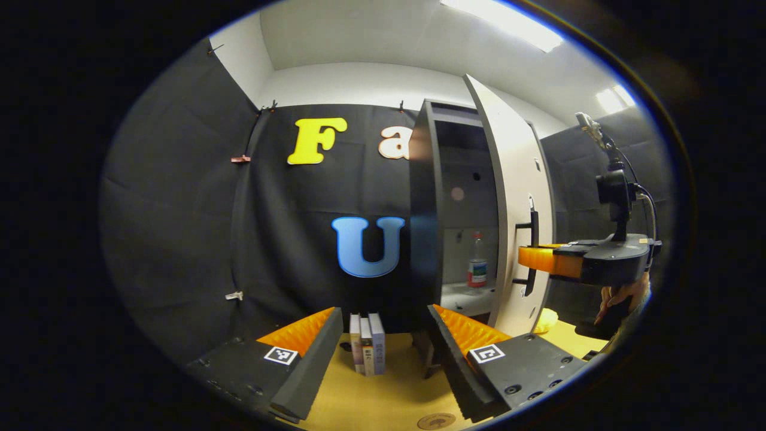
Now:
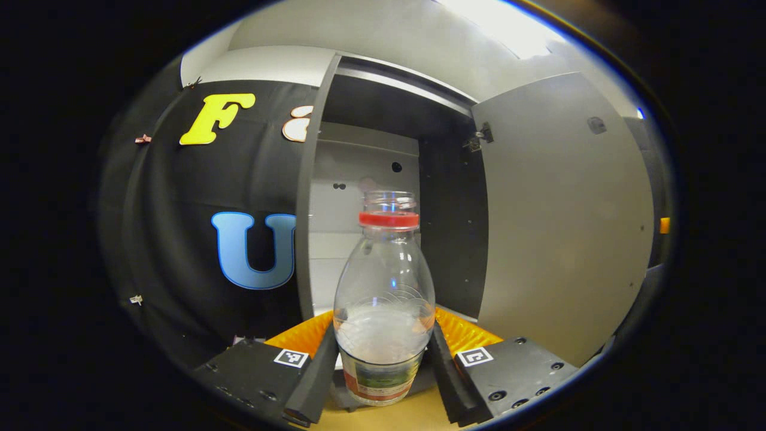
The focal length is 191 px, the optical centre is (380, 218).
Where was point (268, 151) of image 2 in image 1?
[371, 167]
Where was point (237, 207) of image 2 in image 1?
[353, 213]
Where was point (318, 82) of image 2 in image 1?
[397, 104]
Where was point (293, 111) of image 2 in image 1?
[382, 132]
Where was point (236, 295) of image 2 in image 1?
[348, 281]
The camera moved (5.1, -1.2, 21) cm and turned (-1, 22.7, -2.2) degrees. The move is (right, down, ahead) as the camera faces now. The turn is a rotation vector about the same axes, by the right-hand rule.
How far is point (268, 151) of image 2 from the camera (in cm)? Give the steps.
In image 1: (371, 167)
Lens distortion: too large to triangulate
Estimated depth ≈ 57.9 cm
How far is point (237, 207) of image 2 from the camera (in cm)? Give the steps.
In image 1: (353, 213)
Lens distortion: too large to triangulate
Estimated depth ≈ 52.0 cm
